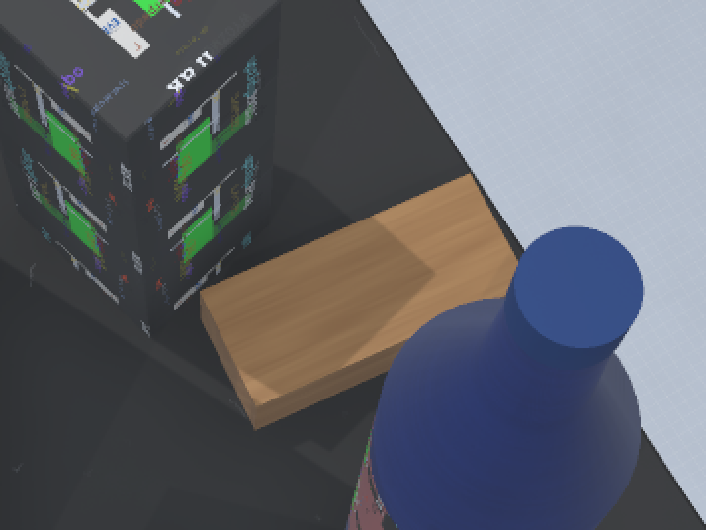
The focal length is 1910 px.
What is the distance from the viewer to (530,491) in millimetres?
520

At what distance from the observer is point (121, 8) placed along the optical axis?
23.20 inches

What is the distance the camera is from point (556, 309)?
44.3cm

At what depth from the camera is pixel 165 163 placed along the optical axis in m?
0.616

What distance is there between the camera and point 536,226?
1.458m

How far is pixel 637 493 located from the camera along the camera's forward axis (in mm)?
740

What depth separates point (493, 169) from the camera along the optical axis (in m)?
1.473

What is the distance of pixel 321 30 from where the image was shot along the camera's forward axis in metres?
0.802

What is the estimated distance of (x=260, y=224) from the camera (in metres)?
0.758
